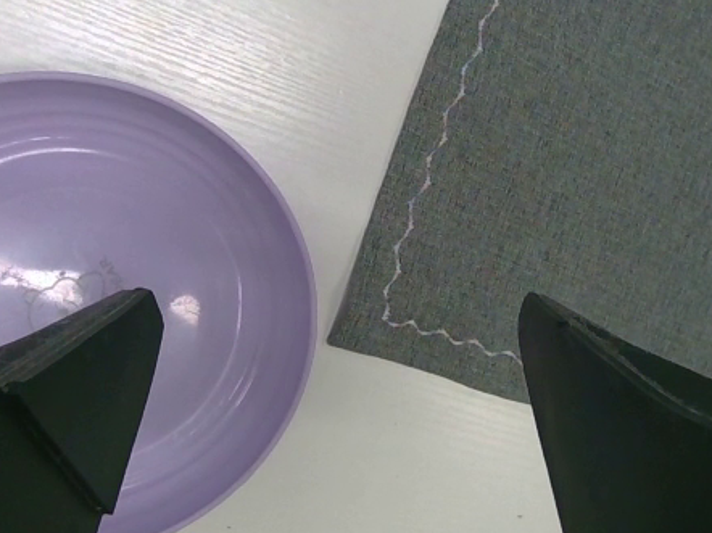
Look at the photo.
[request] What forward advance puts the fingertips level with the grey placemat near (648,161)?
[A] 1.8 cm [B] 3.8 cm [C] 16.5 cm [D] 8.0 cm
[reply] C
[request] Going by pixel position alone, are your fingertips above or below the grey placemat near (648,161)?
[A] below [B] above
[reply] A
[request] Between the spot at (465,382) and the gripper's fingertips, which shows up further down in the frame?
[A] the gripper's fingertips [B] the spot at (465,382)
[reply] B
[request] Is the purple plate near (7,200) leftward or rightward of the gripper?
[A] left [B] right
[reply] A
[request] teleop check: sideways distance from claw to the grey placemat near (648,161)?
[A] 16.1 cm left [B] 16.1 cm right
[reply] B
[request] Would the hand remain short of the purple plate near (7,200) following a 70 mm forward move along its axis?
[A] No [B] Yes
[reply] B
